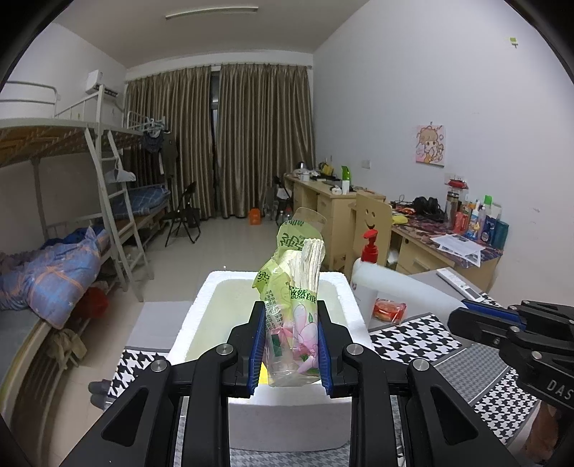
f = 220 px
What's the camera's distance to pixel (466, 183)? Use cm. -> 101.2 cm
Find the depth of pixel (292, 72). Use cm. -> 292.2 cm
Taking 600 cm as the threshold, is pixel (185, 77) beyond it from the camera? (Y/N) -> N
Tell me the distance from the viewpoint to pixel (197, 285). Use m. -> 1.833 m
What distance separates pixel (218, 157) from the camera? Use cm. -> 328.1 cm
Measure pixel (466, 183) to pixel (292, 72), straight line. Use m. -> 3.446 m
